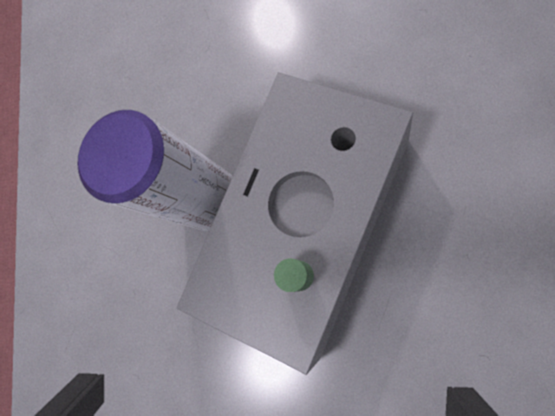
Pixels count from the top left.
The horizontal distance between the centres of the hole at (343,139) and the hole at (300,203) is 5.1 cm.
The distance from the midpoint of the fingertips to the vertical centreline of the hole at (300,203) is 8.6 cm.
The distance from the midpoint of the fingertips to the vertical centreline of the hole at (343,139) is 12.6 cm.
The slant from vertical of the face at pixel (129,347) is 90°.
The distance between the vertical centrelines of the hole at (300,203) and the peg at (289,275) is 4.6 cm.
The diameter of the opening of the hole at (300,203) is 4.4 cm.
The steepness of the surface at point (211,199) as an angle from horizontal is 90°.
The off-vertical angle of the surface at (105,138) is 90°.
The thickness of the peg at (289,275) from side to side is 1.9 cm.
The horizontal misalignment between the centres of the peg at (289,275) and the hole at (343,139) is 9.3 cm.
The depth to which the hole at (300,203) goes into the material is 1.1 cm.
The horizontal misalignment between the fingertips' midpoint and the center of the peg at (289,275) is 4.2 cm.
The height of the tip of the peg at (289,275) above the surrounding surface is 2.6 cm.
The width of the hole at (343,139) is 1.6 cm.
